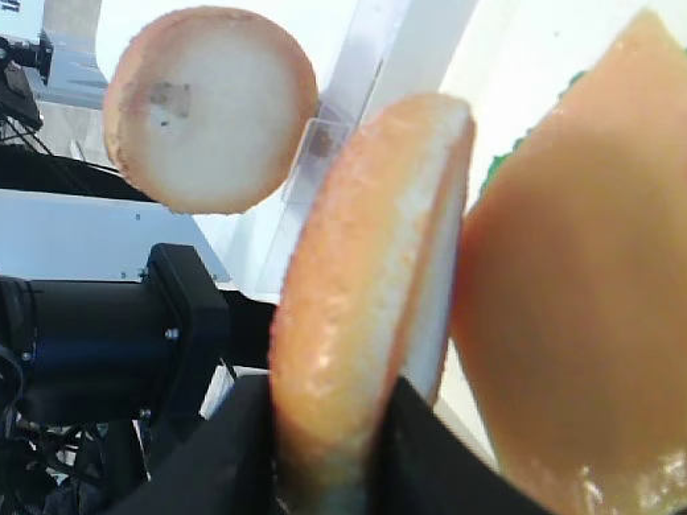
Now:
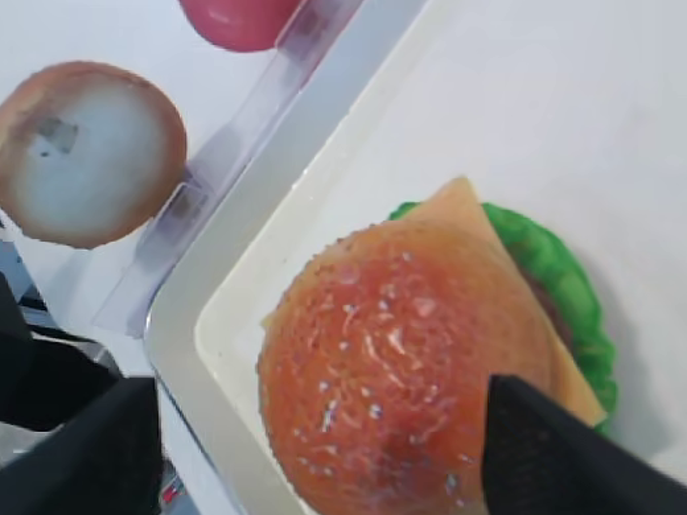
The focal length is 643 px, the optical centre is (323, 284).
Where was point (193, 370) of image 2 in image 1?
hidden
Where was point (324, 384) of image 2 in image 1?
moved
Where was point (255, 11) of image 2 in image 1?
out of view
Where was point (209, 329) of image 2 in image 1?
hidden
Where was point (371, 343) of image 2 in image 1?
moved
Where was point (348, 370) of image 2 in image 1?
moved
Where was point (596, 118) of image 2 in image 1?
out of view
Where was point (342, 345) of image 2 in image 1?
moved
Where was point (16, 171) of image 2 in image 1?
[141, 148]
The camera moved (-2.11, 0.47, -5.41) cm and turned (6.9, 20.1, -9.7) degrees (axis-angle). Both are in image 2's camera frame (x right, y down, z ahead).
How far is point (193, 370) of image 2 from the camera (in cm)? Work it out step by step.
Same point in image 1: hidden, so can't triangulate
Estimated depth ≈ 32.1 cm
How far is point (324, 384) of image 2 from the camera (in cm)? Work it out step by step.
Same point in image 1: it moved, so can't triangulate
Estimated depth ≈ 15.7 cm
